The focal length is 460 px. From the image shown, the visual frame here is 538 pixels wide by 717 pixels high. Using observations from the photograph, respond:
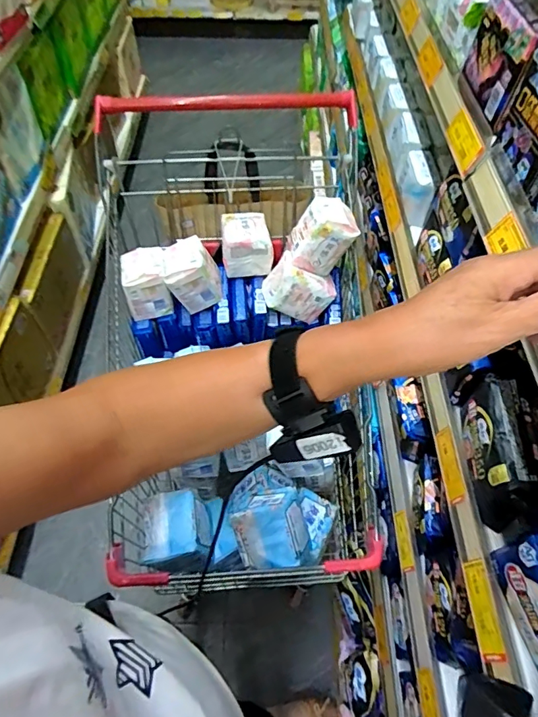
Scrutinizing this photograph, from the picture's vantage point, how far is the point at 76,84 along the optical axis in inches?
67.19

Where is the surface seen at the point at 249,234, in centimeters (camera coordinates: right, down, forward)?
(-4.0, -25.3, 93.1)

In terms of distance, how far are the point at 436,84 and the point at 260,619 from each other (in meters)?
1.274

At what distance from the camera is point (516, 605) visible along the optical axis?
1.499 ft

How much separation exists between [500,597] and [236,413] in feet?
1.220

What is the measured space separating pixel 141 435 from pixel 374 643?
0.852 meters

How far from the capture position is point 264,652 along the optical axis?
3.968 ft

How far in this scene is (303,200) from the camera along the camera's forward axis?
1.006 m

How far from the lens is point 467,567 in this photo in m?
0.530

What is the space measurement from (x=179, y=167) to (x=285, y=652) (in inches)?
48.26

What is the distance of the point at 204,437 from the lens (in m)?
0.350

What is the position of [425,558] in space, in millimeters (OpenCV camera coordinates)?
(248, 317, 721)

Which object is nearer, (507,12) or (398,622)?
(507,12)

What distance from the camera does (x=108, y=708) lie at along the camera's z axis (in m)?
0.279

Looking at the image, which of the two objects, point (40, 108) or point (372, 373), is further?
point (40, 108)

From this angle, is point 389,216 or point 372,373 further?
point 389,216

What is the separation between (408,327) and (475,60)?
0.468 meters

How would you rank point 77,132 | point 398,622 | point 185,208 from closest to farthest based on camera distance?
1. point 398,622
2. point 185,208
3. point 77,132

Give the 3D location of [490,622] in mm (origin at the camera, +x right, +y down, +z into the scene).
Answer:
(238, 284, 490)

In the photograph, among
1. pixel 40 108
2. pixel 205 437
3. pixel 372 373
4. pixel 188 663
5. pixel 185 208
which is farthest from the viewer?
pixel 40 108

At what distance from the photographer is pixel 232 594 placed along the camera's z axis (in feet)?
4.120

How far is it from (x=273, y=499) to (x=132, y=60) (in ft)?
8.217

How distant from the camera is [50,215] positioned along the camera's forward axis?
153.0cm
